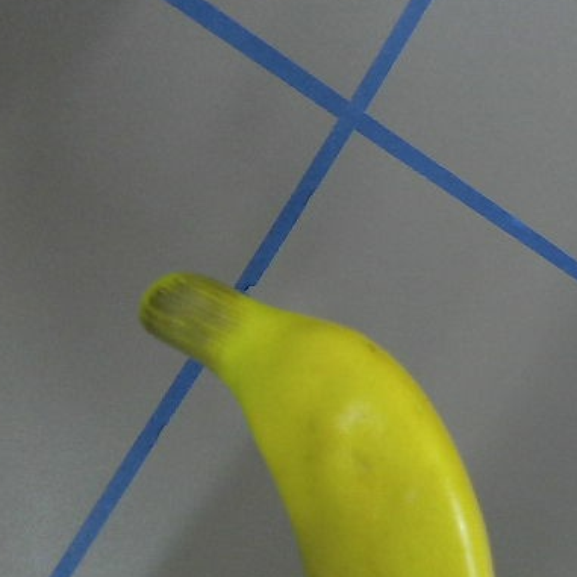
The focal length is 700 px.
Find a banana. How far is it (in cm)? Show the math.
Pixel: (355, 444)
Opposite edges: (272, 475), (419, 387)
Size in pixels = √((419 - 272)² + (475 - 387)²) = 171 px
Real size ≈ 3.7 cm
Distance from the camera = focal length × real size / size in pixels = 700 × 3.7 / 171 = 15.1 cm
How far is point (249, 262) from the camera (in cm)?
35.6
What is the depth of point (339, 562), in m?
0.141
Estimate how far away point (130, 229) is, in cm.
32.7
